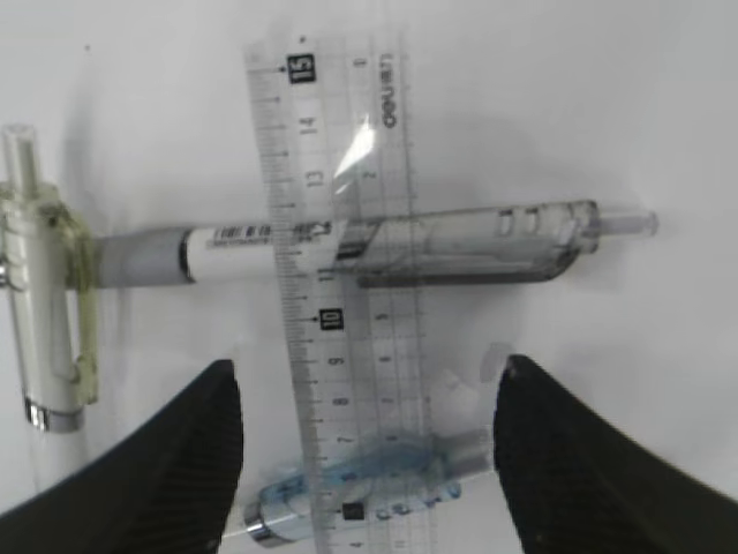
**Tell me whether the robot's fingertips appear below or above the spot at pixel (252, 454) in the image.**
above

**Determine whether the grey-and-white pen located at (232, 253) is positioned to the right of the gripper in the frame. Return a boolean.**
false

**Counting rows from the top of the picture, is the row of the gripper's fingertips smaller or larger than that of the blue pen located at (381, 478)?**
smaller

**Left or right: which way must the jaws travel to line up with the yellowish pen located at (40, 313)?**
left

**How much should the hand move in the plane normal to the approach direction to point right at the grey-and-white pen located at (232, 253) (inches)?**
1.1 in to the left and 0.9 in up

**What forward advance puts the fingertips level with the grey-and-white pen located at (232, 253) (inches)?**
0.5 in

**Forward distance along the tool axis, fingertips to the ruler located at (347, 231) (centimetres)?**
0.8 cm

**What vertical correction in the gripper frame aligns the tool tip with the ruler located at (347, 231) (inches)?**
1.2 in up

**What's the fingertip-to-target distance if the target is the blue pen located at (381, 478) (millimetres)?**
30 mm

